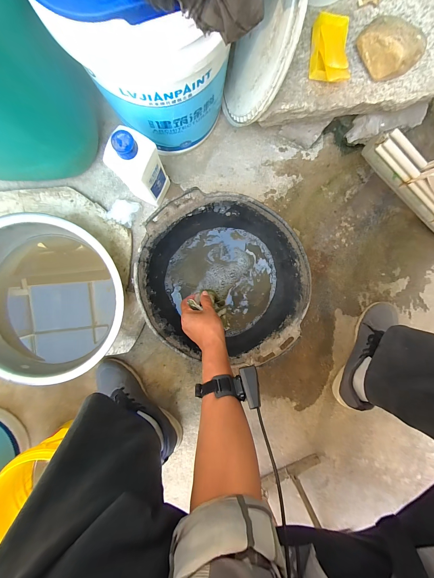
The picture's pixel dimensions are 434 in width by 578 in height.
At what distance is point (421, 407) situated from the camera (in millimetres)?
416

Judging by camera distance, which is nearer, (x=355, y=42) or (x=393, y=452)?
(x=355, y=42)

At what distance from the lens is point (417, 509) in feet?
1.176

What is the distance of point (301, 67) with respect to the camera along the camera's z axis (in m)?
0.475

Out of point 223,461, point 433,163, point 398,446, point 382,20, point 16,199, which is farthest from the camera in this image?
point 398,446

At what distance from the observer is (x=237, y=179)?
2.074 ft

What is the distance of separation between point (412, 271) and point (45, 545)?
0.899 meters

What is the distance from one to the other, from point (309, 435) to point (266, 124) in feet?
2.761

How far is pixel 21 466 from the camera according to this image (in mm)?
529

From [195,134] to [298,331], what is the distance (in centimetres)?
52.3

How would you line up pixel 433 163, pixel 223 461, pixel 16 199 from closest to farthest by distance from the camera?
pixel 223 461 → pixel 433 163 → pixel 16 199

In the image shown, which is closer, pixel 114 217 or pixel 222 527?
pixel 222 527

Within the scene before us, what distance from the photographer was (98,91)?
1.360ft

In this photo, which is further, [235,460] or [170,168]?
[170,168]

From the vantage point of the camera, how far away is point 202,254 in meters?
0.626

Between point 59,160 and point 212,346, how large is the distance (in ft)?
1.775

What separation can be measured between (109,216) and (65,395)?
53.3 cm

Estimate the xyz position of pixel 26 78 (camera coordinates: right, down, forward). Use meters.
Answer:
(-0.291, -0.321, 0.351)

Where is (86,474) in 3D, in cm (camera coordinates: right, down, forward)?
(-18.0, 25.5, 31.6)

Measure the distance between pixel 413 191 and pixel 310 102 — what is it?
1.085 ft

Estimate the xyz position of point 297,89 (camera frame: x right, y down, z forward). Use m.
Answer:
(0.167, -0.417, 0.481)

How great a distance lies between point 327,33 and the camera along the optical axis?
44.9 centimetres

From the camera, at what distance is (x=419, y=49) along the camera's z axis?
1.413 feet
